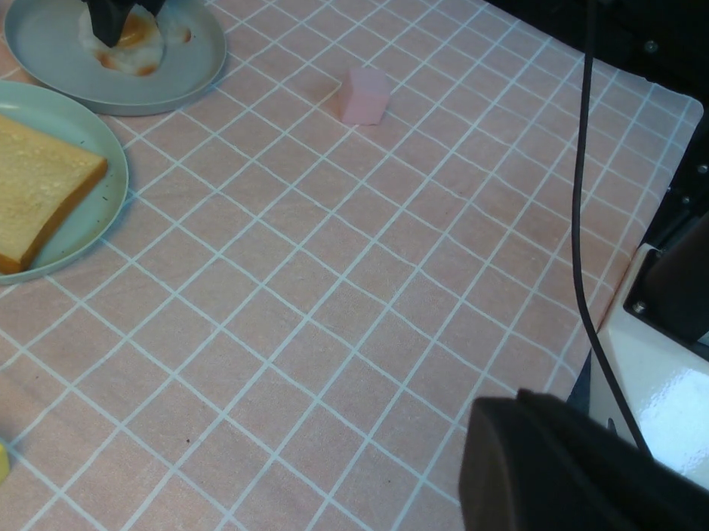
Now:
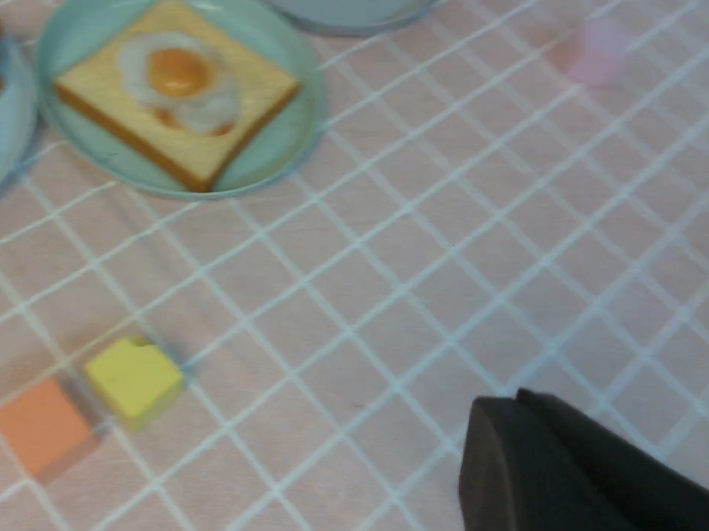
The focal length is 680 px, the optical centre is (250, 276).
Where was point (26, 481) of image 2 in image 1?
out of view
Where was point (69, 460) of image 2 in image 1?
out of view
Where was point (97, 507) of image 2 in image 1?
out of view
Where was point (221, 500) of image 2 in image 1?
out of view
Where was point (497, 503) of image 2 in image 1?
on the gripper
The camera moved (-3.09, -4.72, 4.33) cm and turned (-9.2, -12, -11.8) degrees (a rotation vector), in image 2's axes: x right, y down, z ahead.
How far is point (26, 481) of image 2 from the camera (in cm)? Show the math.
Match in image 1: out of view, so can't triangulate
Estimated depth ≈ 34.8 cm
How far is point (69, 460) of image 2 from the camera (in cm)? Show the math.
Match in image 1: out of view, so can't triangulate
Estimated depth ≈ 34.3 cm
